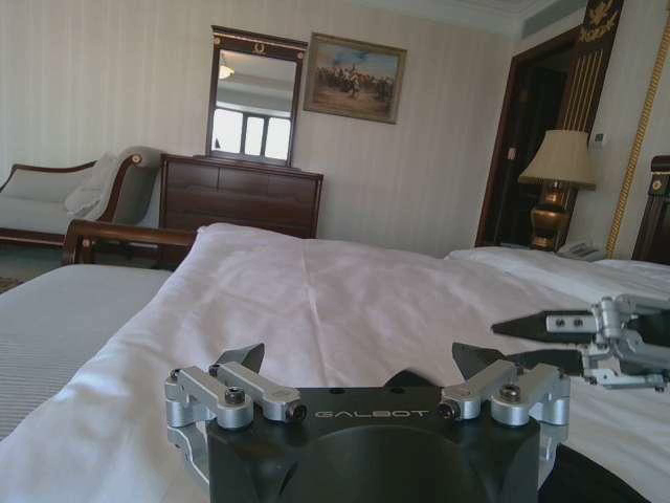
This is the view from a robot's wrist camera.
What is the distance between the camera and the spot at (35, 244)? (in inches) About 101.9 in.
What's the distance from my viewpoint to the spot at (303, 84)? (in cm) Around 337.3 cm.
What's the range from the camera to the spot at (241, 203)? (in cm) Depth: 303.0 cm.
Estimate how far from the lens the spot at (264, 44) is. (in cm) I'd estimate 321.1 cm.
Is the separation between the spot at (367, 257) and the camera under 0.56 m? No.
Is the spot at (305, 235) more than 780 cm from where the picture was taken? No.
